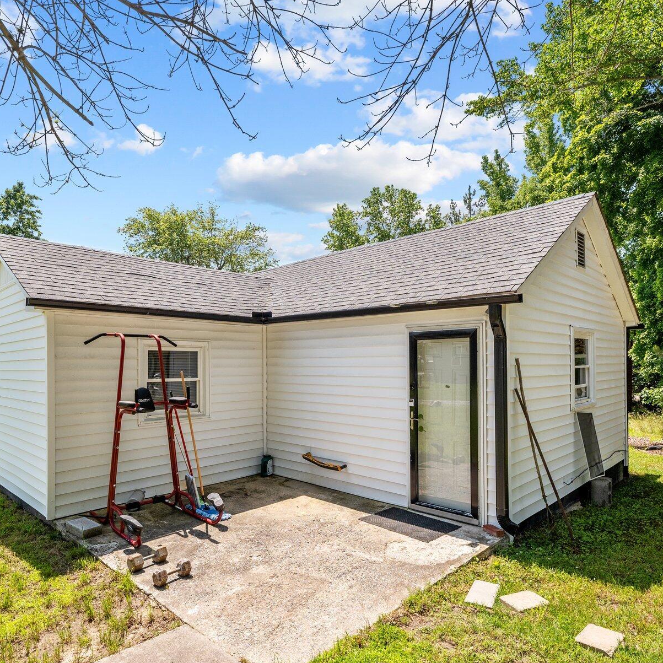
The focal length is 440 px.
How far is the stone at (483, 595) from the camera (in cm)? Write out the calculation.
Edge pixels: (467, 591), (496, 598)
Physical size ≈ 23.8 cm
Apparent size = sqrt((496 - 467)^2 + (598 - 591)^2) = 30 px
Depth = focal length * physical size / apparent size = 440 * 23.8 / 30 = 349.1 cm
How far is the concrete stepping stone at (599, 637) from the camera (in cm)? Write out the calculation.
Edge pixels: (581, 631), (617, 646)
Physical size ≈ 26.6 cm
Apparent size = sqrt((617 - 581)^2 + (646 - 631)^2) = 39 px
Depth = focal length * physical size / apparent size = 440 * 26.6 / 39 = 300.1 cm
